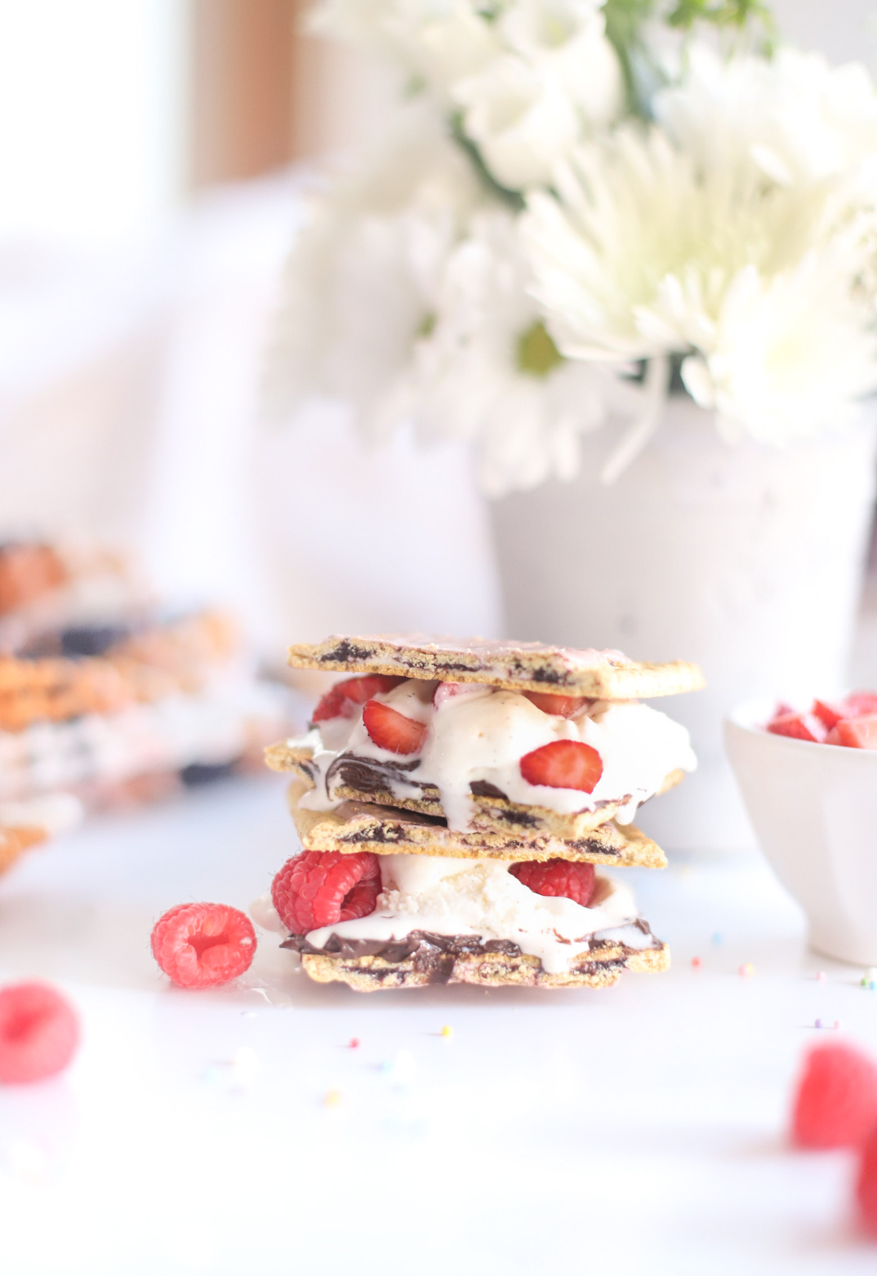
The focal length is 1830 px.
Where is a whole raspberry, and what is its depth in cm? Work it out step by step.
Pixel: (326, 888)
Edge pixels: (275, 902), (379, 874)
Size in the image = sqrt((379 - 275)**2 + (902 - 874)**2) = 108 px
Real size ~ 2.1 cm
Distance from the camera = focal length * real size / size in the image = 1830 * 2.1 / 108 = 35.6 cm
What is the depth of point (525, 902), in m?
0.359
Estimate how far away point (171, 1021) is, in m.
0.345
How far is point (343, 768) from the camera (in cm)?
36.4
